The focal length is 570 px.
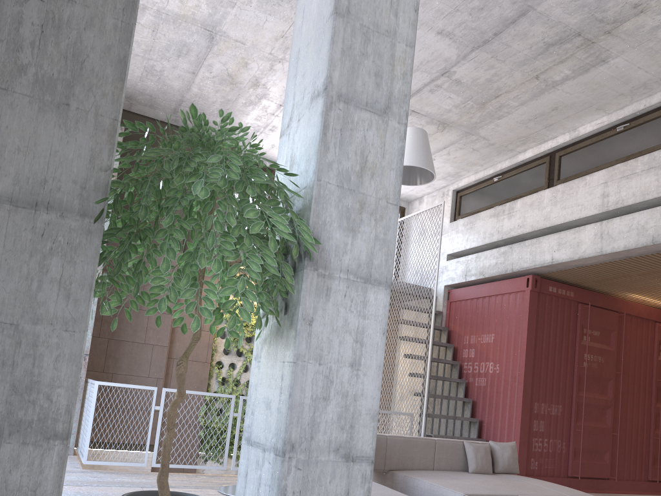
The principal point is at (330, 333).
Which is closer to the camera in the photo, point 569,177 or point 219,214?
point 219,214

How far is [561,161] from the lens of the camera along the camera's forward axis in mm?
8056

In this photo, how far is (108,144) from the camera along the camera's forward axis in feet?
6.25

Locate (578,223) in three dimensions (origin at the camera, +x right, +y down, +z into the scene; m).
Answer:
(3.37, -1.49, 7.71)

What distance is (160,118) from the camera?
29.0 feet

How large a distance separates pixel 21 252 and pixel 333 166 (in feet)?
3.89

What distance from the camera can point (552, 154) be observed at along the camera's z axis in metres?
8.23

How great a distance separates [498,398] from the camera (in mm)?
8502

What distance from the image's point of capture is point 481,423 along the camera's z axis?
345 inches

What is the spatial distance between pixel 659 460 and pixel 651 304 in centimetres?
258

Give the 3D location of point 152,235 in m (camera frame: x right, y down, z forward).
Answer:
(-0.66, -0.36, 2.10)

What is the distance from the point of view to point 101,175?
1889 millimetres

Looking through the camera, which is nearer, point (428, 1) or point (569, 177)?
point (428, 1)

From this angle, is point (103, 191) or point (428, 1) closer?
point (103, 191)

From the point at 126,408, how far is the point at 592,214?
706cm

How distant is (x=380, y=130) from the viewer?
2.40 metres

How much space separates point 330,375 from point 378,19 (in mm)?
1537

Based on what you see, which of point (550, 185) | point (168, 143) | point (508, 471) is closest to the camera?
point (168, 143)

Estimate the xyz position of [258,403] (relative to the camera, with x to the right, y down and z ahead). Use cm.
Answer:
(-31, 31, 245)

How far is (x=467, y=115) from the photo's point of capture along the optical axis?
25.5 ft

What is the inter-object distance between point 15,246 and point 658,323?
10121mm

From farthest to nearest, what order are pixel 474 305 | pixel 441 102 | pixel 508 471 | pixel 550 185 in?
pixel 474 305, pixel 550 185, pixel 441 102, pixel 508 471

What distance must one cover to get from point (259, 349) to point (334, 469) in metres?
0.65
